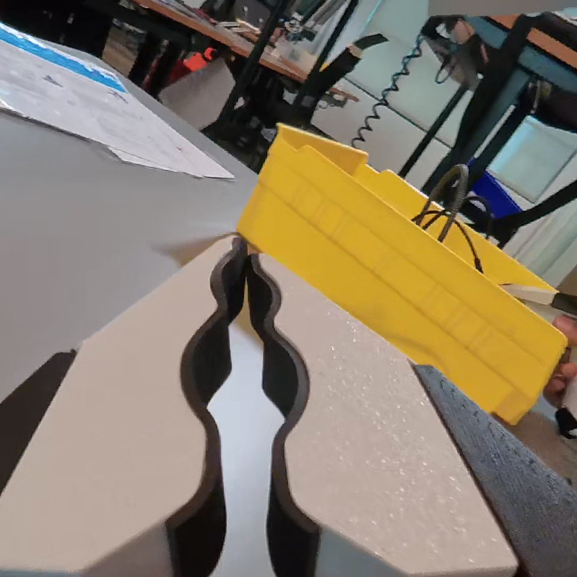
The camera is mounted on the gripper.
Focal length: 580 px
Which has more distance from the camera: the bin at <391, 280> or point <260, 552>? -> The bin at <391, 280> is the farther one.
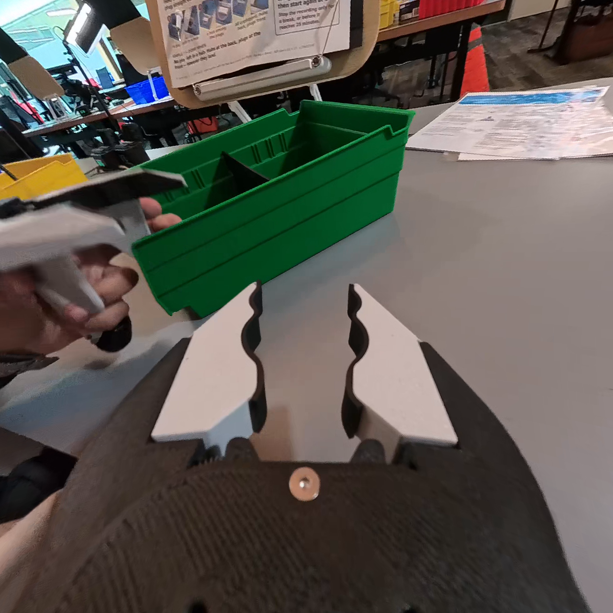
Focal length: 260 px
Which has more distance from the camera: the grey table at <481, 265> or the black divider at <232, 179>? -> The black divider is the farther one.
